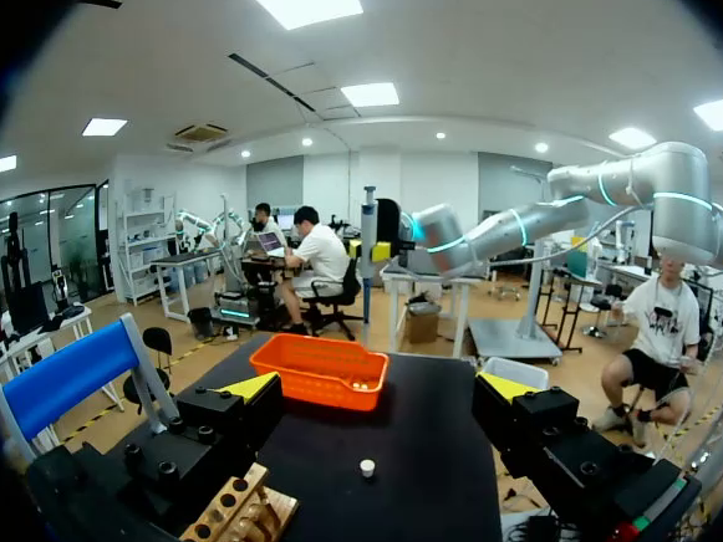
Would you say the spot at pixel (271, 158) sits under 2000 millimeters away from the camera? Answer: no
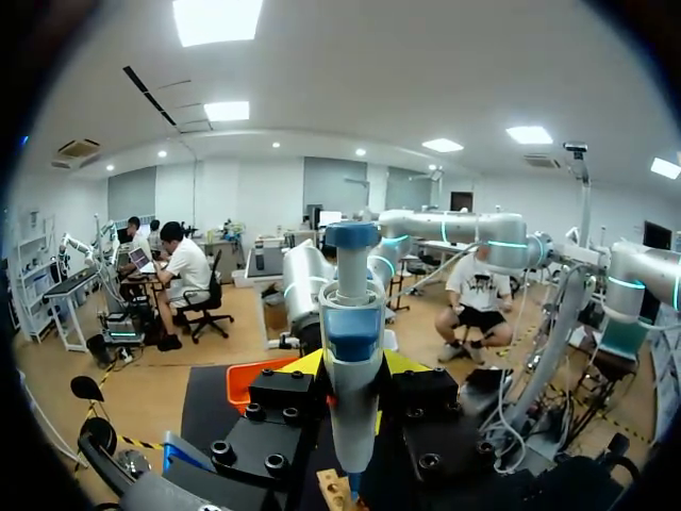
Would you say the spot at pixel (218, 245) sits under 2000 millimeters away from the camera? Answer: no
